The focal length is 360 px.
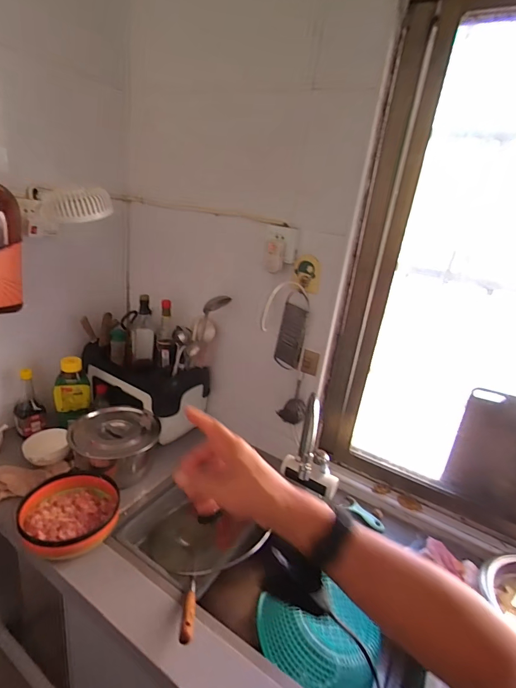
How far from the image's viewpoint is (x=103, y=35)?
97.4 cm

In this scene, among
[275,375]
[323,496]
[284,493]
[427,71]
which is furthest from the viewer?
[275,375]

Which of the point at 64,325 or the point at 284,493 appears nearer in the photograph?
the point at 284,493

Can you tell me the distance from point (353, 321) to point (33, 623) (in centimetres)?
150.9

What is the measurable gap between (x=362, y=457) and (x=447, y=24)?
3.250ft

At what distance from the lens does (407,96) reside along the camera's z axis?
76.7 cm

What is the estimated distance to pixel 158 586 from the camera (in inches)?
28.89

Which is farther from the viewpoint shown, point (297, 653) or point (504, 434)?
point (504, 434)

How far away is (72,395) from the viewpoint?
3.471ft

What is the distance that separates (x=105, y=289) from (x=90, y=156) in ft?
1.369

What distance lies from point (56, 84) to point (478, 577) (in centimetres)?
164.9

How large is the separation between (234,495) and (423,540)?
718 millimetres

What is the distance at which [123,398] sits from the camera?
3.830 ft

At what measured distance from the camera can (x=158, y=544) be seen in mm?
949

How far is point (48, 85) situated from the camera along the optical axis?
1057 millimetres

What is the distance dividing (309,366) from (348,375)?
0.116 metres

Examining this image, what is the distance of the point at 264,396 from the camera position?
1.091m

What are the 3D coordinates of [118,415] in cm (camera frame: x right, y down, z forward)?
(-41.6, 21.4, 108.3)

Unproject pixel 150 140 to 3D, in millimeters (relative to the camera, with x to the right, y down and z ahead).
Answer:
(-323, -611, 1092)

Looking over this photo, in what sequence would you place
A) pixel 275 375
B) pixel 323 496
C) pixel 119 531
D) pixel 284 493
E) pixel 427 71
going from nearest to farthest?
pixel 284 493, pixel 427 71, pixel 119 531, pixel 323 496, pixel 275 375

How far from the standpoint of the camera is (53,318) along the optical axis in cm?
110.3

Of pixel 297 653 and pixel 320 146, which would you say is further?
pixel 320 146

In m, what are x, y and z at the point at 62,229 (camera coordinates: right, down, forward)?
(-0.563, -0.328, 1.047)
